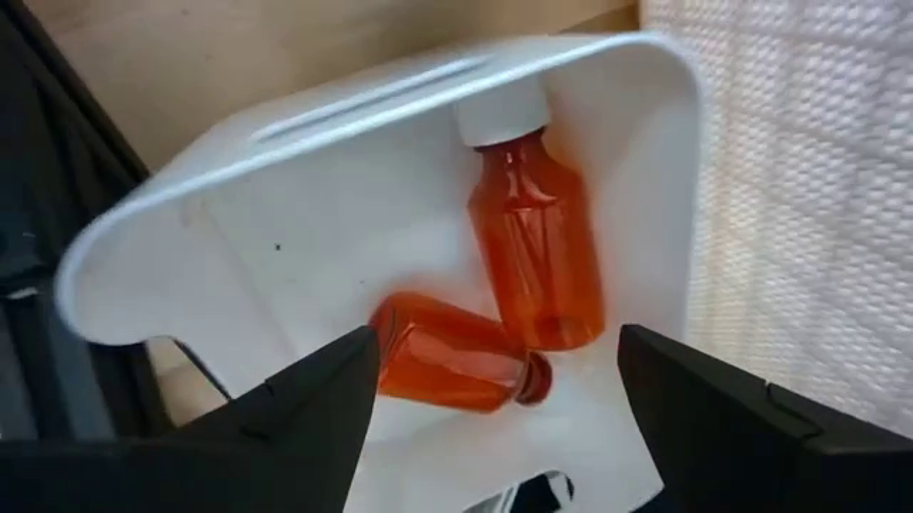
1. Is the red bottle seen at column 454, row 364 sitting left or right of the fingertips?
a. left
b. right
a
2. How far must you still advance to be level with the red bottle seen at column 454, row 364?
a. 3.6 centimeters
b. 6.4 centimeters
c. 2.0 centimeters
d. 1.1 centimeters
b
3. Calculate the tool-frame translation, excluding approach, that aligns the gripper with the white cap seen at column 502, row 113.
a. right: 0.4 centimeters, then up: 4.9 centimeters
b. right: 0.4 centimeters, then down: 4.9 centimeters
a
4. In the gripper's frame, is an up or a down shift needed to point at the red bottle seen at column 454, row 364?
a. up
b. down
b
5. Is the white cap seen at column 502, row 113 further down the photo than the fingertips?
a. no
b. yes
a
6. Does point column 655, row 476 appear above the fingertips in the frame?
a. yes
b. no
b
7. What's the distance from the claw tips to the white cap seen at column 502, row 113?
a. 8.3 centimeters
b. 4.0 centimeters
a
